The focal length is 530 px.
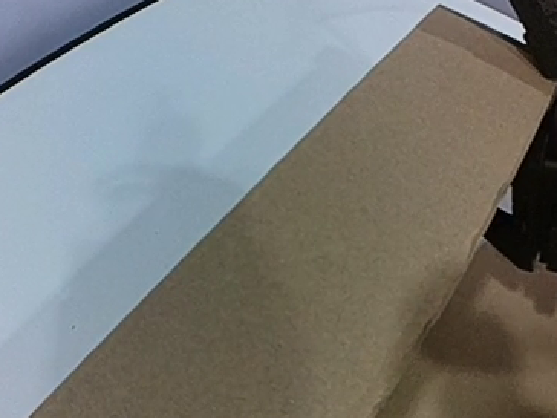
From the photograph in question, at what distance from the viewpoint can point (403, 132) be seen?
16.9cm

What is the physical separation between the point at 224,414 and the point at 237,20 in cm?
45.1

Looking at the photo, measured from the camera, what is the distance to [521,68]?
19.3cm

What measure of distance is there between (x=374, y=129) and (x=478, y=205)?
4.3cm

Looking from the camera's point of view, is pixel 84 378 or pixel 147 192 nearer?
pixel 84 378

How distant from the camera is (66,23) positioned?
1.604 feet

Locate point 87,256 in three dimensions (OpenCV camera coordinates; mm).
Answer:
(-126, 32, 333)

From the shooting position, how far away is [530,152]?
19.3cm

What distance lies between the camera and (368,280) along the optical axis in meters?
0.136

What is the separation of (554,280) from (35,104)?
1.438ft

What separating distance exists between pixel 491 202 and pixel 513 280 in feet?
0.678

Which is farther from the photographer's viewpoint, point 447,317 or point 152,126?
point 152,126

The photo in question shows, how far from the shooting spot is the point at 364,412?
0.113 metres

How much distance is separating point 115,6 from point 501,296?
475 mm

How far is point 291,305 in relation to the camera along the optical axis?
0.130 meters

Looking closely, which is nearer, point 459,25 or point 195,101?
point 459,25

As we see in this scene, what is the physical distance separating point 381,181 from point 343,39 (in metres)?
0.362

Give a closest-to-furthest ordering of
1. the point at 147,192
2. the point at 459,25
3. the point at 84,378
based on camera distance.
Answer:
the point at 84,378, the point at 459,25, the point at 147,192

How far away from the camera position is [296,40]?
0.479 m

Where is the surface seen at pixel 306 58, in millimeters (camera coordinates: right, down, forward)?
(26, -135, 462)

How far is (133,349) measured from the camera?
12.0 cm

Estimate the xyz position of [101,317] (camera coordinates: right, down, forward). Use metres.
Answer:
(-0.108, 0.067, 0.307)

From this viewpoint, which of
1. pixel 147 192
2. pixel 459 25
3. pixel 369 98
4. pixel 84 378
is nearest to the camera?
pixel 84 378
